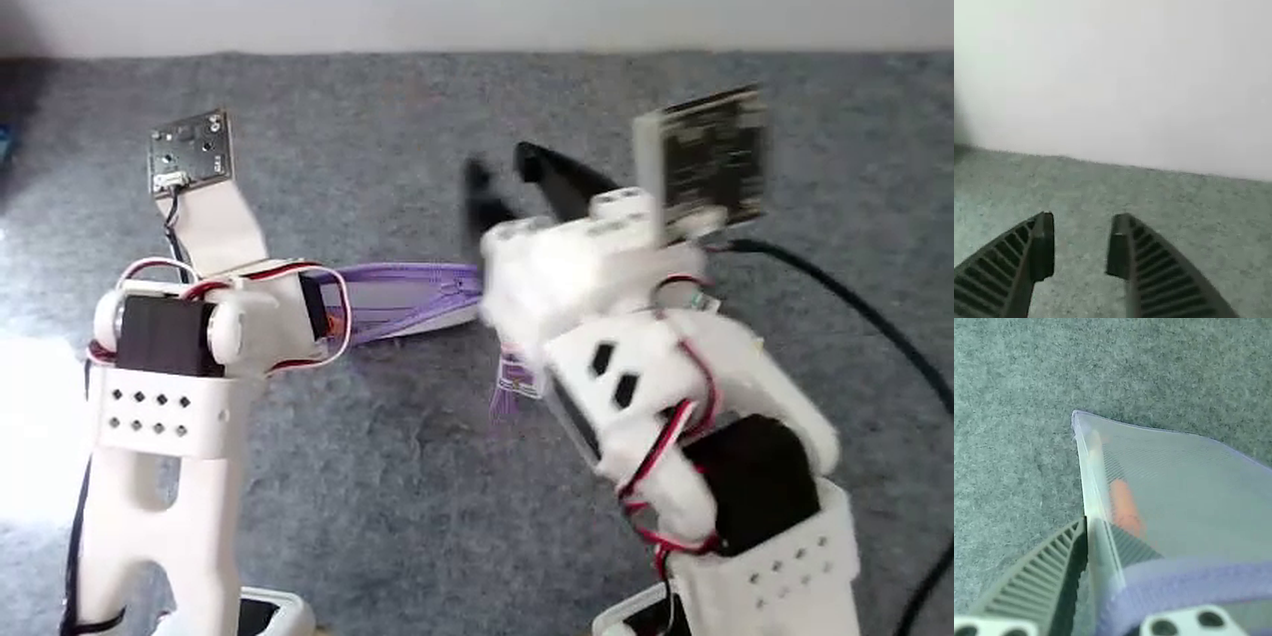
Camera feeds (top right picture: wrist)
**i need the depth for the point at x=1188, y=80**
about 49.1 centimeters

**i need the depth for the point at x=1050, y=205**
about 53.5 centimeters

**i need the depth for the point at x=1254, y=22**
about 42.2 centimeters

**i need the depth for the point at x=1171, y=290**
about 9.4 centimeters

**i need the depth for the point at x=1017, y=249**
about 11.3 centimeters

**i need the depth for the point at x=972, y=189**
about 58.4 centimeters

